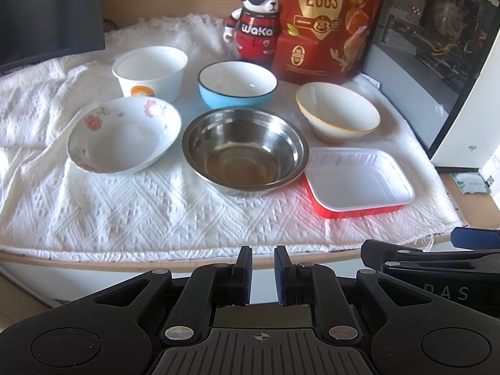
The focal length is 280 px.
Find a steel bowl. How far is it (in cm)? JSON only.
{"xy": [246, 152], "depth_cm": 43.1}
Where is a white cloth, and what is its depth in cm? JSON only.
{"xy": [28, 200], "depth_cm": 30.7}
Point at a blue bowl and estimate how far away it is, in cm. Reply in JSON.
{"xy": [226, 83], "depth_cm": 51.2}
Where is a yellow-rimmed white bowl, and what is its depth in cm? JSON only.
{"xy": [339, 115], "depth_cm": 50.8}
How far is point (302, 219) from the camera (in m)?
0.365
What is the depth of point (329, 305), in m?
0.072
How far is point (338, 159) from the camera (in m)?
0.433
